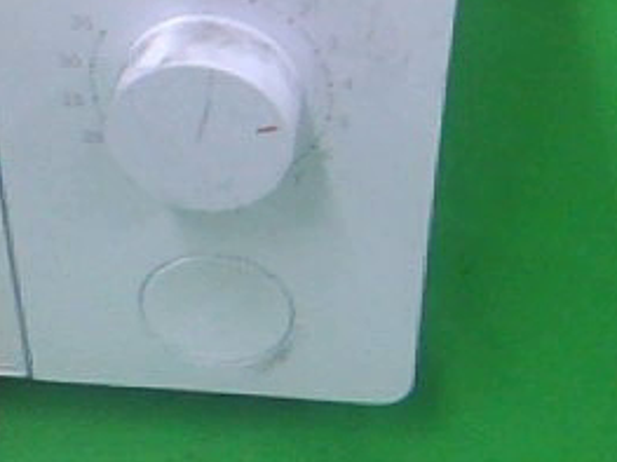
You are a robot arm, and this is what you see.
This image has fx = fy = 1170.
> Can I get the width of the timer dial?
I'd put it at 3.5 cm.
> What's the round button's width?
roughly 3.5 cm
